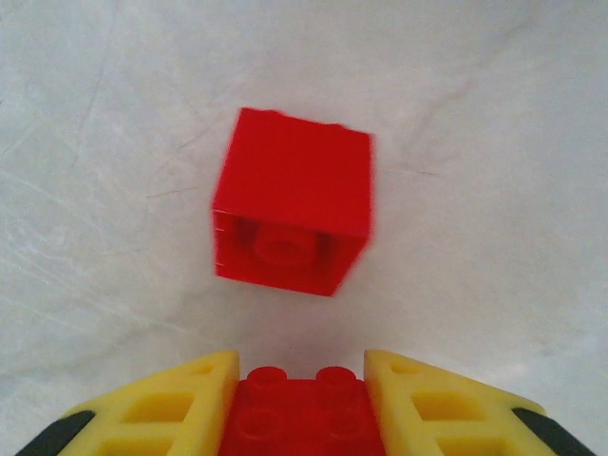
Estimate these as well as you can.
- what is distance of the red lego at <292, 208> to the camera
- Approximately 7 centimetres
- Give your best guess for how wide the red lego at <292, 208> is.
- Approximately 3 centimetres
